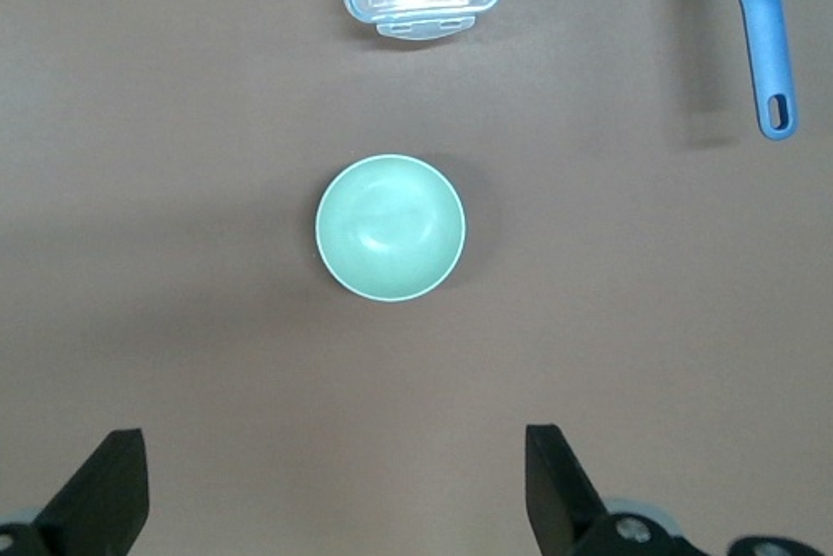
Q1. Tell me if the green bowl @ <392, 228> would slide into a 30 cm opening without touching the sides.
A1. Yes

Q2. Range to the green bowl @ <392, 228>, in cm? Roughly is fine.
A2. Approximately 61 cm

